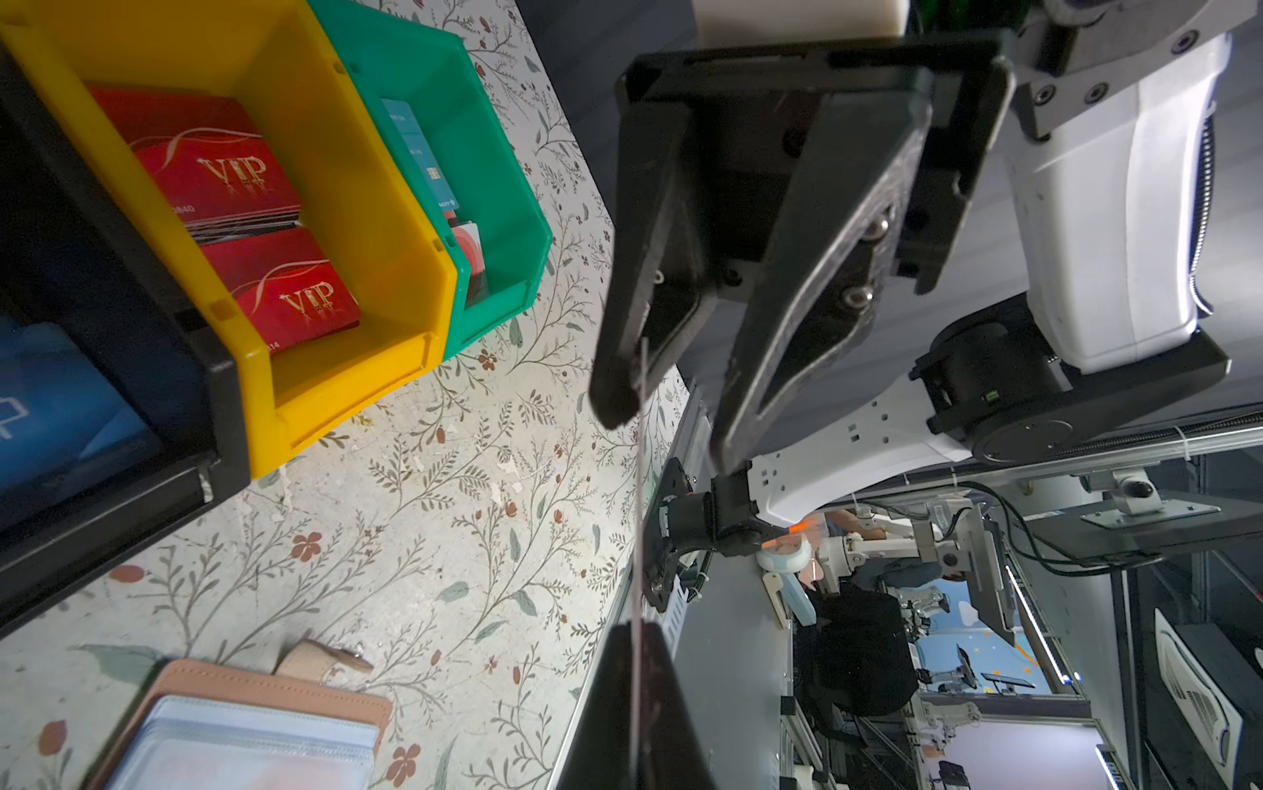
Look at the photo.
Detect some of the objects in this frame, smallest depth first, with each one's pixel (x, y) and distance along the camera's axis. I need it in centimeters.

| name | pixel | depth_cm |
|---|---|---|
| red VIP card | [206, 155] | 21.2 |
| yellow plastic bin | [275, 57] | 21.9 |
| red VIP card | [283, 282] | 23.6 |
| green plastic bin | [431, 70] | 30.9 |

